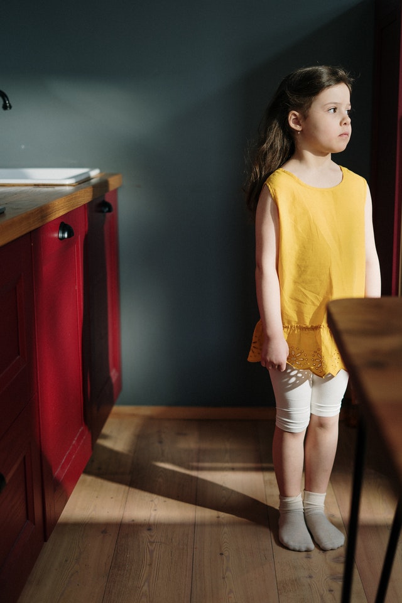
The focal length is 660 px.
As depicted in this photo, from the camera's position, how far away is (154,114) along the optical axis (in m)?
2.15

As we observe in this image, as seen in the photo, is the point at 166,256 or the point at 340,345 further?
the point at 166,256

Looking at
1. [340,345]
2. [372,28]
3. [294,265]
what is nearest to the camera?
[340,345]

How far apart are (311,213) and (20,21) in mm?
1213

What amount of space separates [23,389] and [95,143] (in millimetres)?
1162

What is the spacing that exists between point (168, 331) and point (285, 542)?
915 mm

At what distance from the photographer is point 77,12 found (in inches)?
82.4

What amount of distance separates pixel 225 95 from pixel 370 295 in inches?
34.4

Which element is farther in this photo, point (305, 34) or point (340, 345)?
point (305, 34)

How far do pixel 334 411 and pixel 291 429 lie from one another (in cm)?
12

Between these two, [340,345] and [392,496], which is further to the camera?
[392,496]

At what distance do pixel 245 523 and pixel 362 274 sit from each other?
70 cm

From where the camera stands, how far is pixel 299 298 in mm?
1573

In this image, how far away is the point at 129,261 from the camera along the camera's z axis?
2.27 m

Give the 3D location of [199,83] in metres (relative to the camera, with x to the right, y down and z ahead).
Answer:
(-0.01, -0.70, 2.13)

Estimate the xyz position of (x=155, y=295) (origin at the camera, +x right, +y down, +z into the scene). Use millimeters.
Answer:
(-157, -21, 2283)

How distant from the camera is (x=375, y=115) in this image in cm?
209

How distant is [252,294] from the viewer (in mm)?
2250

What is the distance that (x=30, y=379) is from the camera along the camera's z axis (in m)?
1.30

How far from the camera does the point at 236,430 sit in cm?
226

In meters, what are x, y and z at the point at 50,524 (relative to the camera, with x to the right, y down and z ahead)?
(-0.33, 0.48, 1.43)

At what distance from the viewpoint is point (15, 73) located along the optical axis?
2.14 m

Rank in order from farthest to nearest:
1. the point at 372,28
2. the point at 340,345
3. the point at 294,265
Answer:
the point at 372,28 > the point at 294,265 > the point at 340,345
